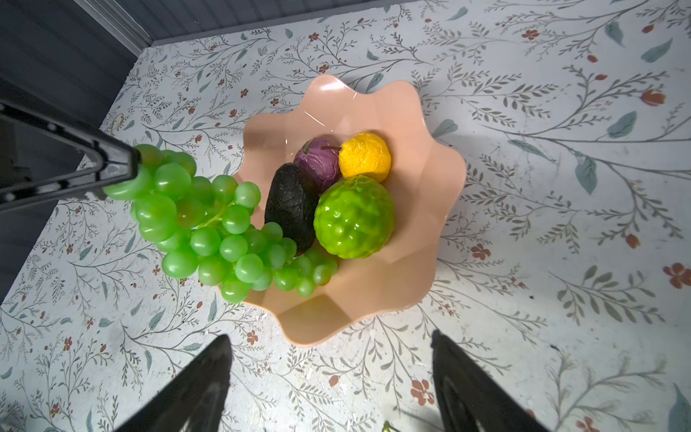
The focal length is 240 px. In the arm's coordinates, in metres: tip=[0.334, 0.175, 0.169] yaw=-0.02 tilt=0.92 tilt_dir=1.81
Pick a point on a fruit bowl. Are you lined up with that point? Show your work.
Fruit bowl: at (430, 209)
Spot straight below the gripper: (383, 332)
Error right in the picture ~ 0.055 m
Error up in the picture ~ 0.092 m
Picture right, in the arm's axes = (cos(yaw), sin(yaw)) = (cos(-0.02), sin(-0.02)) = (1.000, -0.020)
Picture up, in the arm's axes = (-sin(yaw), cos(yaw)) = (0.020, 1.000)
Move = error right * picture right + error up * picture up = 0.055 * (1.000, -0.020) + 0.092 * (0.020, 1.000) = (0.057, 0.091) m
Goal = tip + move = (0.334, 0.175) + (0.057, 0.091) = (0.391, 0.266) m
Length of the move = sqrt(0.057**2 + 0.091**2) = 0.107 m
Lined up (within 0.02 m)? 0.107 >= 0.02, so no
